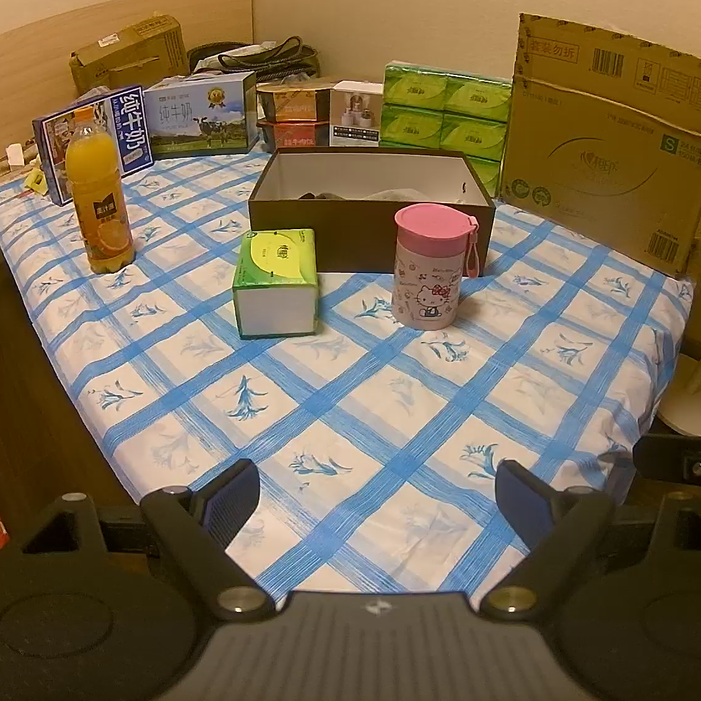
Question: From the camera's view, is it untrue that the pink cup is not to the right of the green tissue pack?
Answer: Yes

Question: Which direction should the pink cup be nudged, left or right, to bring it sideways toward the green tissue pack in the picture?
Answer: Left

